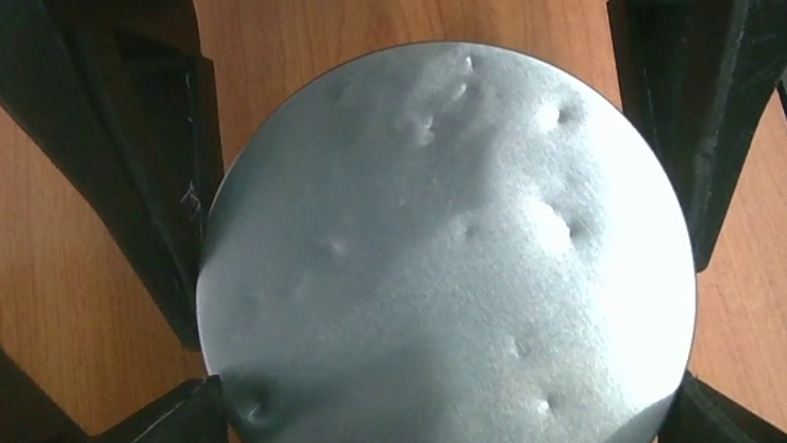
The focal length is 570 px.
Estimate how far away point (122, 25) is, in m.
0.092
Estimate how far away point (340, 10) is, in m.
0.213
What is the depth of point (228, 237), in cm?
9.7
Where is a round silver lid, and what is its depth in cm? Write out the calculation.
Pixel: (447, 282)
Endpoints: (204, 256), (691, 335)
Span in pixels = √((691 − 204)² + (335 − 256)²) = 493 px
Actual span ≈ 8.1 cm
Distance = focal length × actual span ÷ span in pixels = 570 × 8.1 ÷ 493 = 9.4 cm
